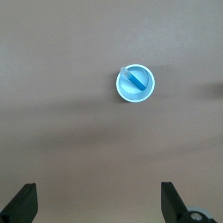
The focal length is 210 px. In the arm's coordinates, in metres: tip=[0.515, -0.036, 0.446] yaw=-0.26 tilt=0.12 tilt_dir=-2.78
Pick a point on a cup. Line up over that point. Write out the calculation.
Cup: at (149, 91)
Where the gripper would land: (123, 100)
Offset right in the picture ≈ 0.066 m
Offset up in the picture ≈ 0.036 m
Picture right, in the arm's axes = (cos(yaw), sin(yaw)) = (cos(-0.26), sin(-0.26)) = (0.966, -0.257)
Picture up, in the arm's axes = (-sin(yaw), cos(yaw)) = (0.257, 0.966)
Move = offset right × picture right + offset up × picture up = 0.066 × (0.966, -0.257) + 0.036 × (0.257, 0.966) = (0.073, 0.018) m
Target = tip + move = (0.515, -0.036) + (0.073, 0.018) = (0.588, -0.018) m
Distance to move = √(0.073² + 0.018²) = 0.075 m
Lined up before moving (within 0.02 m)? 0.075 ≥ 0.02, so no
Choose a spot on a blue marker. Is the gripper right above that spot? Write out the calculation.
Blue marker: at (134, 80)
Where the gripper would land: (123, 100)
Offset right in the picture ≈ 0.033 m
Offset up in the picture ≈ 0.060 m
Picture right, in the arm's axes = (cos(yaw), sin(yaw)) = (cos(-0.26), sin(-0.26)) = (0.966, -0.257)
Picture up, in the arm's axes = (-sin(yaw), cos(yaw)) = (0.257, 0.966)
Move = offset right × picture right + offset up × picture up = 0.033 × (0.966, -0.257) + 0.060 × (0.257, 0.966) = (0.047, 0.049) m
Target = tip + move = (0.515, -0.036) + (0.047, 0.049) = (0.562, 0.013) m
Distance to move = √(0.047² + 0.049²) = 0.068 m
Lined up (within 0.02 m)? 0.068 ≥ 0.02, so no
